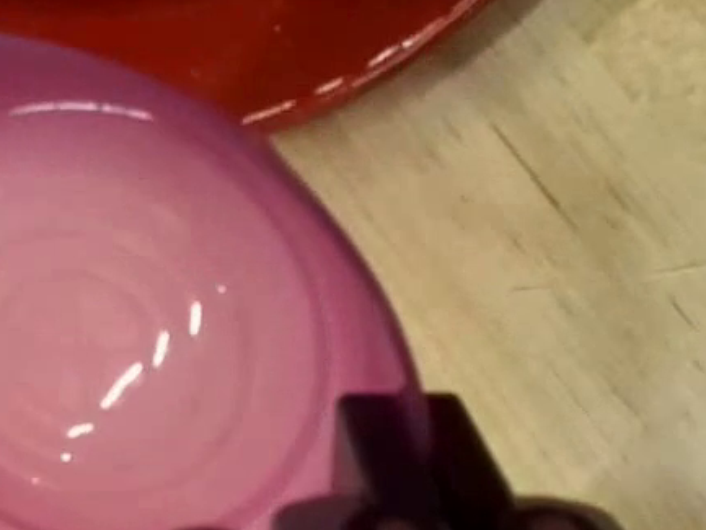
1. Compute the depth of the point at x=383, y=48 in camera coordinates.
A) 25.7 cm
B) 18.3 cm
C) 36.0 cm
A) 25.7 cm
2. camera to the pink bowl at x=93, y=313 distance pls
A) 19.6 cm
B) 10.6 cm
A) 19.6 cm
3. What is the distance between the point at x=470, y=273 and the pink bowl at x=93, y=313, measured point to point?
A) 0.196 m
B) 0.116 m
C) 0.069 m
B) 0.116 m
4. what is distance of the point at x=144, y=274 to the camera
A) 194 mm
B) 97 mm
A) 194 mm
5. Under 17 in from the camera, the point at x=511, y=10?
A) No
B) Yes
B) Yes
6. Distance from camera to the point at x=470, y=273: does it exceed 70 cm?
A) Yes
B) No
B) No
